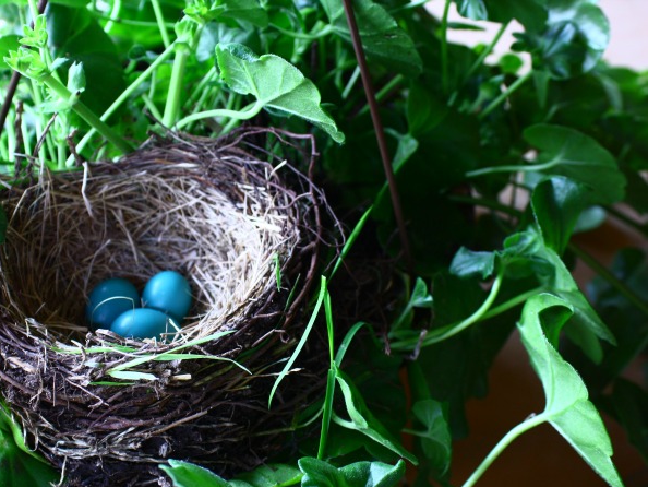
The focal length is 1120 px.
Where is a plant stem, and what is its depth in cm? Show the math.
Location: (127, 94)
Endpoints: (68, 162), (175, 43)
Apparent size = √((175 − 68)² + (162 − 43)²) = 160 px
Real size ≈ 7.0 cm
Distance = focal length × real size ÷ apparent size = 1120 × 7.0 ÷ 160 = 49.0 cm
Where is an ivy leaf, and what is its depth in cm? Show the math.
Location: (571, 161)
Endpoints: (469, 171), (625, 178)
Apparent size = √((625 − 469)² + (178 − 171)²) = 156 px
Real size ≈ 7.5 cm
Distance = focal length × real size ÷ apparent size = 1120 × 7.5 ÷ 156 = 53.8 cm
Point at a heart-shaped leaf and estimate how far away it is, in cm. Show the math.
Location: (274, 85)
Endpoints: (216, 48), (344, 137)
Apparent size = √((344 − 216)² + (137 − 48)²) = 156 px
Real size ≈ 6.1 cm
Distance = focal length × real size ÷ apparent size = 1120 × 6.1 ÷ 156 = 43.8 cm
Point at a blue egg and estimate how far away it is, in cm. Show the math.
Location: (144, 324)
Endpoints: (112, 322), (175, 328)
Apparent size = √((175 − 112)² + (328 − 322)²) = 63 px
Real size ≈ 2.9 cm
Distance = focal length × real size ÷ apparent size = 1120 × 2.9 ÷ 63 = 51.6 cm
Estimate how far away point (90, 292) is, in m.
0.552
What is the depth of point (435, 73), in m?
0.591
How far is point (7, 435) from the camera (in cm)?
45.9
